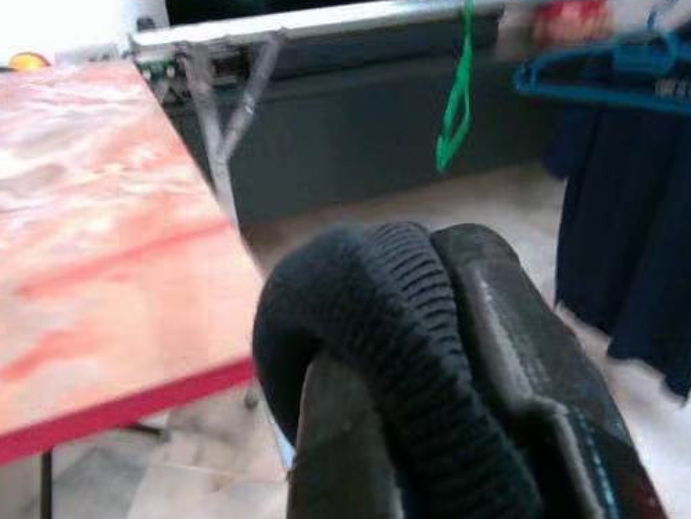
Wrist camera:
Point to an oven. I can't spot any oven.
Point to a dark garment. (654, 239)
